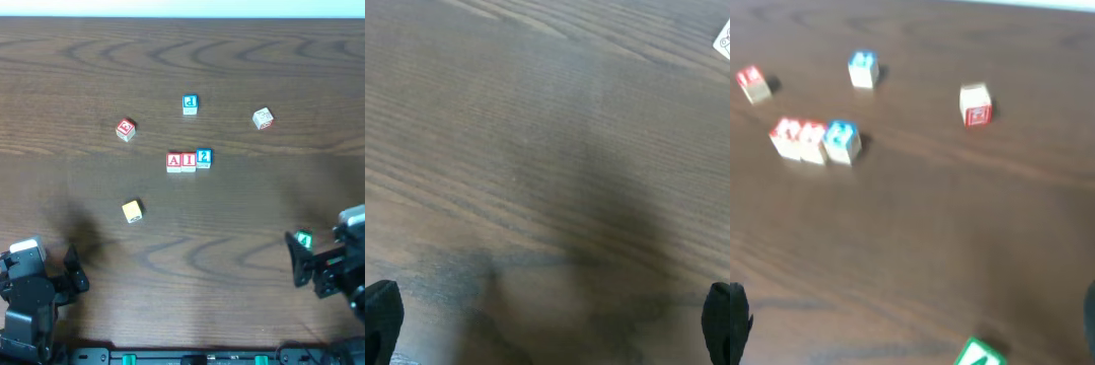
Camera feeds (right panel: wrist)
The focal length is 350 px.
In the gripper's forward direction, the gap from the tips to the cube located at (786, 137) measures 291 mm.
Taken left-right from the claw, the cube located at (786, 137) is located 137 mm to the left.
